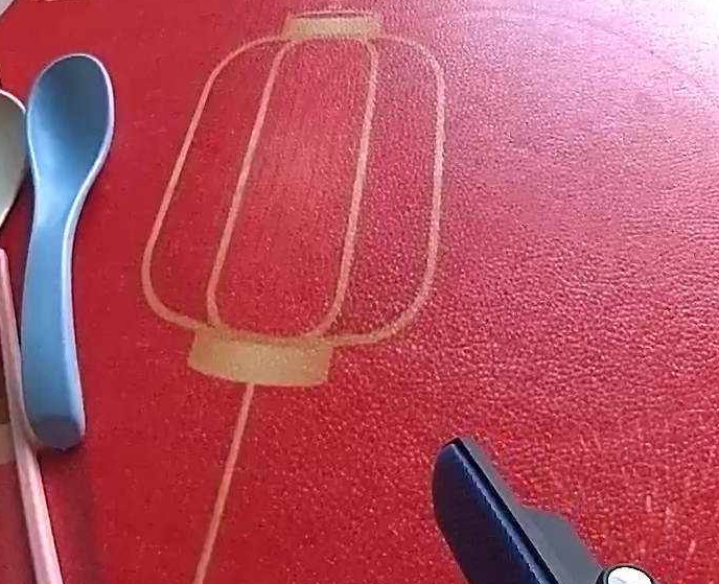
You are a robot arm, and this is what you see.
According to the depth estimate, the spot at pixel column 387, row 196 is 20 cm from the camera.
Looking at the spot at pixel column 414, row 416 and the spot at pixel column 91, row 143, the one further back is the spot at pixel column 91, row 143.
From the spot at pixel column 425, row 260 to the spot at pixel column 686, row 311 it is 8 cm.
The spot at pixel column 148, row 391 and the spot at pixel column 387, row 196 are 9 cm apart.
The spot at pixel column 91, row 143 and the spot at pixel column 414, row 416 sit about 14 cm from each other.
